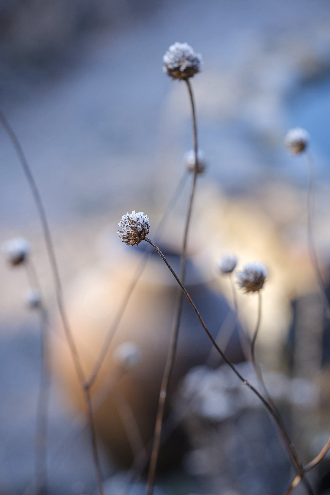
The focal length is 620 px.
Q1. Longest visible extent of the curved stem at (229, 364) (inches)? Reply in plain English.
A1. It comes to about 3.9 in.

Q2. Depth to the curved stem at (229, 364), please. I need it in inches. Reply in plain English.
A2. I'd say 8.3 in.

